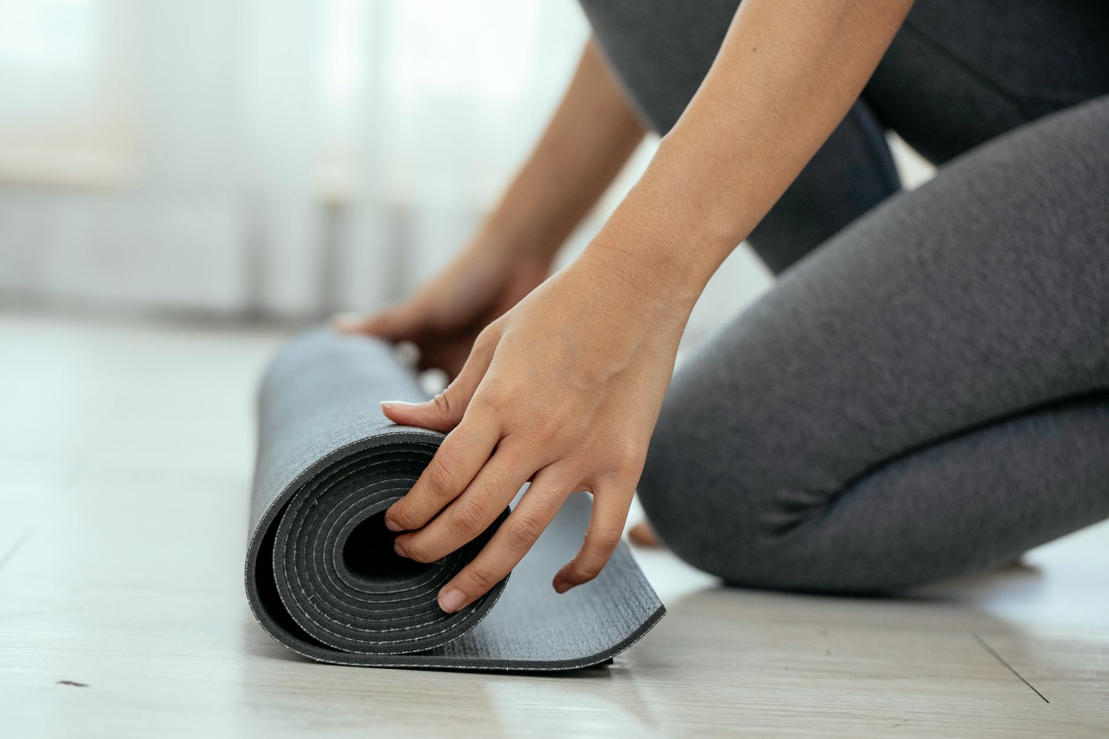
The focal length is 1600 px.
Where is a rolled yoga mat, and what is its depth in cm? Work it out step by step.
Position in the image: (353, 546)
Edge pixels: (259, 436), (586, 666)
Size in pixels = sqrt((586 - 259)^2 + (666 - 436)^2) = 400 px
Actual size ≈ 18.0 cm
Depth = focal length * actual size / size in pixels = 1600 * 18.0 / 400 = 72.0 cm
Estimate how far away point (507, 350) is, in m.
0.704
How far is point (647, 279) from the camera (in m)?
0.730
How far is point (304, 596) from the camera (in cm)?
71.0
